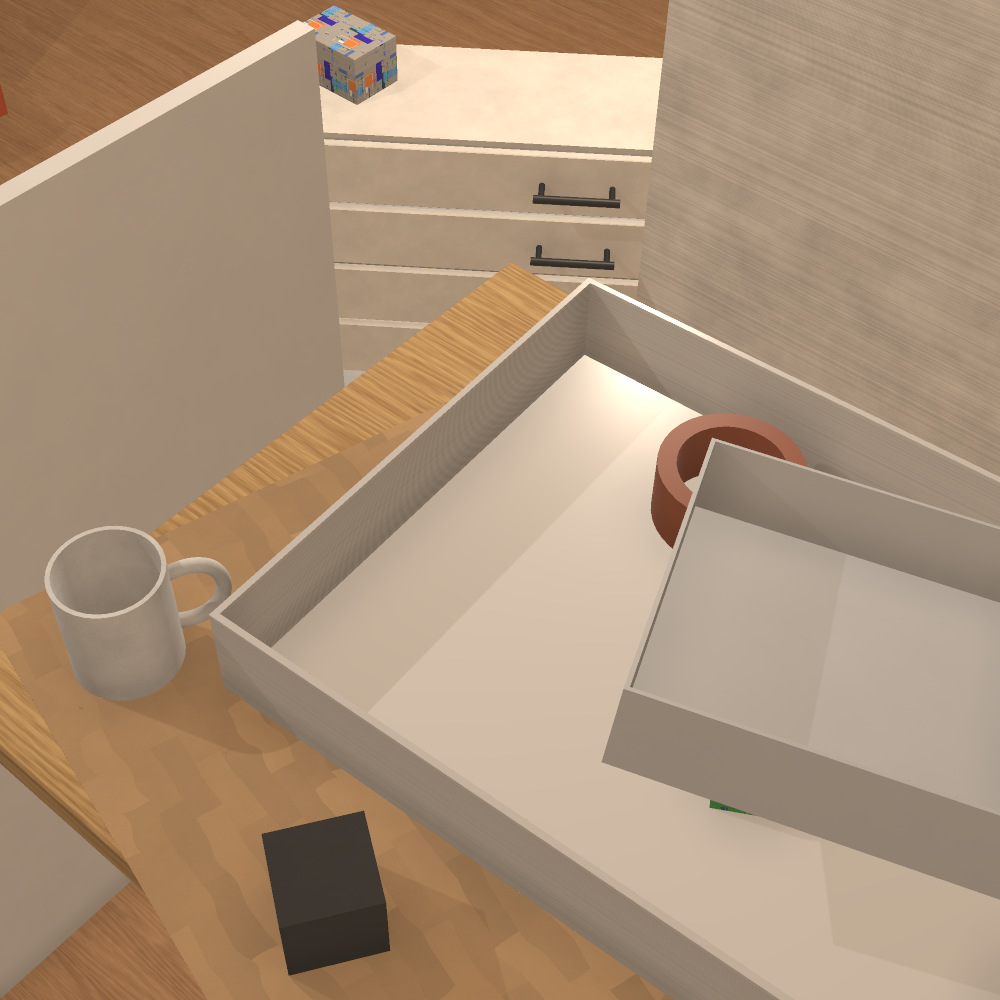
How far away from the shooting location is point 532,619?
0.994 m

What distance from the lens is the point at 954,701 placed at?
0.884 metres

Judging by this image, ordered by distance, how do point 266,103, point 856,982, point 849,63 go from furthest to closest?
point 266,103 → point 849,63 → point 856,982

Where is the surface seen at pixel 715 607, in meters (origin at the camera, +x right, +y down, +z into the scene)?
(0.131, 0.066, 0.915)

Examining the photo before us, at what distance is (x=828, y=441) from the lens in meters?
1.060

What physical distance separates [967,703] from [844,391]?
550 millimetres

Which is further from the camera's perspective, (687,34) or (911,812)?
(687,34)

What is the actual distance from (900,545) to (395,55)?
120.1 centimetres

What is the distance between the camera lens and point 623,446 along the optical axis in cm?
110.2

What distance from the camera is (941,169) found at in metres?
1.179

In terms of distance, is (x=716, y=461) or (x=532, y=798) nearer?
(x=532, y=798)

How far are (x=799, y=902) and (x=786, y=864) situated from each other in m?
0.024

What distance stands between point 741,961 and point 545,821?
0.138 metres

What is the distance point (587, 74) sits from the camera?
1973 mm

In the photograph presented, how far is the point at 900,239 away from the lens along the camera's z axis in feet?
4.083

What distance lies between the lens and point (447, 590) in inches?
39.73

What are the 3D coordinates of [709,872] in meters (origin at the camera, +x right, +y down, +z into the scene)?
(0.122, 0.217, 0.873)
